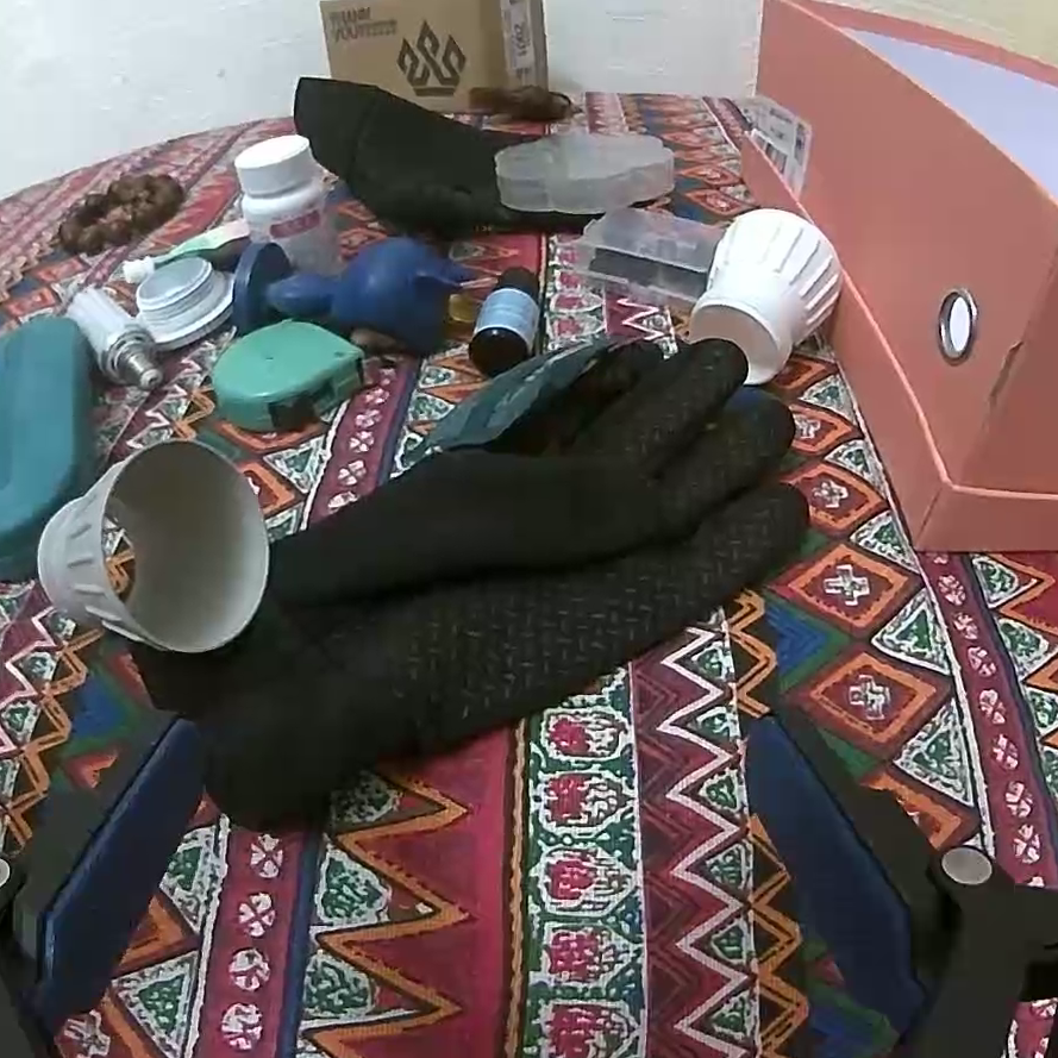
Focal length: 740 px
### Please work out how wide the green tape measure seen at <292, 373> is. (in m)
0.063

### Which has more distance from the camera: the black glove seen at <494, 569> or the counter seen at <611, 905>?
black glove

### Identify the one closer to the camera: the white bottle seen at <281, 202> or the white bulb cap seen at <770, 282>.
white bulb cap

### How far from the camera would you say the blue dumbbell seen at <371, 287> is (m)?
0.292

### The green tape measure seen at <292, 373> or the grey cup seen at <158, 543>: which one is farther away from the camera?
green tape measure

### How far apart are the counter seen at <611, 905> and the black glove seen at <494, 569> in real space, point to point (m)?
0.098

